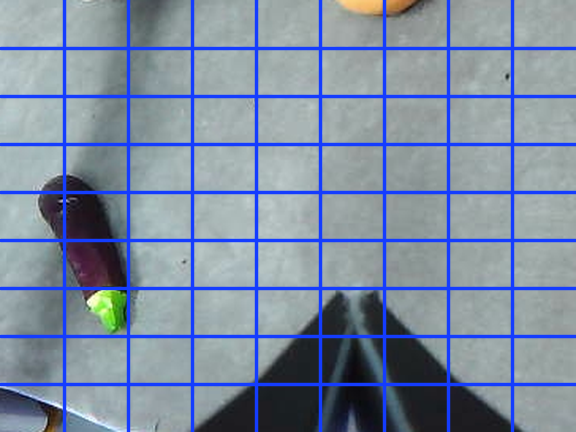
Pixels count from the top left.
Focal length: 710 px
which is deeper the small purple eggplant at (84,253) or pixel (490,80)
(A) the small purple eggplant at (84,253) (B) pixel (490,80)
A

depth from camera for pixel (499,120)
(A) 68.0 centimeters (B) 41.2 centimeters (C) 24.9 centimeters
B

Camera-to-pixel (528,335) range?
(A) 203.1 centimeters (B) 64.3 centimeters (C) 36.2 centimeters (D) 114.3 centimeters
C

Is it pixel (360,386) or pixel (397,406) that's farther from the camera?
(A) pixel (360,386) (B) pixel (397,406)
A

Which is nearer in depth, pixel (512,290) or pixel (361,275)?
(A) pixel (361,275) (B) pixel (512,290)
B

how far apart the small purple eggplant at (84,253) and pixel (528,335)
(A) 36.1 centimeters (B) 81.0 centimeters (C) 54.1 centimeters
A

